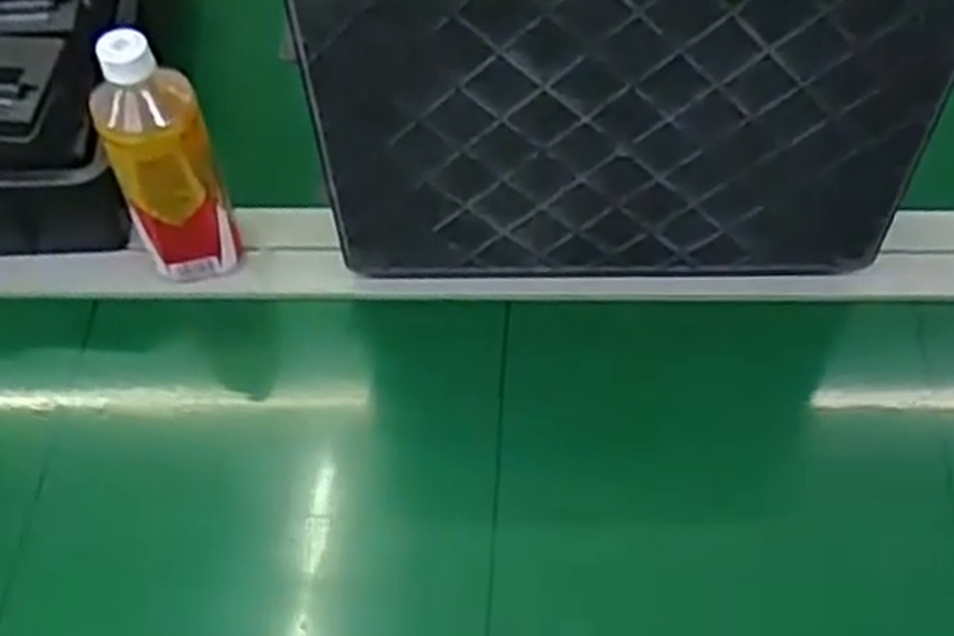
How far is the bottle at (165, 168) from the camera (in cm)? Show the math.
Opposite edges: (117, 27), (201, 278)
Real size ≈ 17.8 cm
Apparent size = sqrt((201 - 117)^2 + (278 - 27)^2) = 265 px
Focal length ≈ 1040 px
Distance from the camera = focal length * real size / apparent size = 1040 * 17.8 / 265 = 69.9 cm
